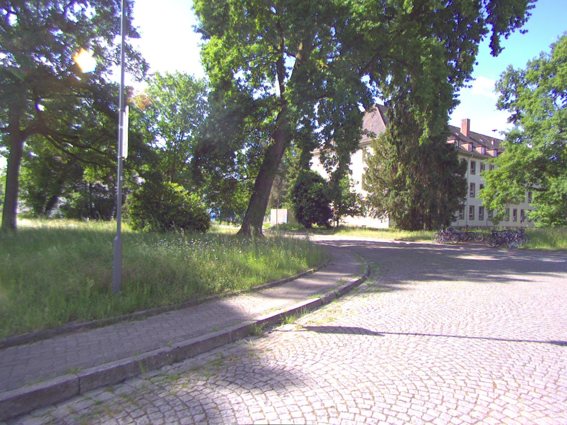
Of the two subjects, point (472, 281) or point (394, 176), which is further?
point (394, 176)

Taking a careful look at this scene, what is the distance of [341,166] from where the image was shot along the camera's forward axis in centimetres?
1288

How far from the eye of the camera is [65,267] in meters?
5.88

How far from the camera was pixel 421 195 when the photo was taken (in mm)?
30739

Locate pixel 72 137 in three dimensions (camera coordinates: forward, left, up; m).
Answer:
(21.23, 12.97, 4.44)

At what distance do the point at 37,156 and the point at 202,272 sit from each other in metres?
42.6

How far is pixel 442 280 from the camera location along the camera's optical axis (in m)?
8.95

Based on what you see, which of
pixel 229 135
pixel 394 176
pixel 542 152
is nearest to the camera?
pixel 229 135

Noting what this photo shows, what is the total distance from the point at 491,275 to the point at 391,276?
2.98 m

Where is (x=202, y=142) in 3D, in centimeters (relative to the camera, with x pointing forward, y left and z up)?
(1638, 380, 317)

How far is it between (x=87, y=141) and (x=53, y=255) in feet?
52.1

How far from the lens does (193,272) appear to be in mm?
6711

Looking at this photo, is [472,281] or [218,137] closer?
[472,281]

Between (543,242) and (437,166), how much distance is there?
41.3ft

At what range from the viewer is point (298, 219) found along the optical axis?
40655 mm

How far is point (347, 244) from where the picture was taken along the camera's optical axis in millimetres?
20306

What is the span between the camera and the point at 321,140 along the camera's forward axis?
14093mm

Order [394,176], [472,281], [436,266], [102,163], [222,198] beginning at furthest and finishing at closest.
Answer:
[394,176] → [102,163] → [222,198] → [436,266] → [472,281]

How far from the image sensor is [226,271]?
7270 millimetres

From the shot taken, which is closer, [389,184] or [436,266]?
[436,266]

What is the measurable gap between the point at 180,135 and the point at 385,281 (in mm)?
37107

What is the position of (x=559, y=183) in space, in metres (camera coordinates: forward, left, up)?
(35.77, -27.77, 2.83)

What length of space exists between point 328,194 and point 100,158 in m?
16.7
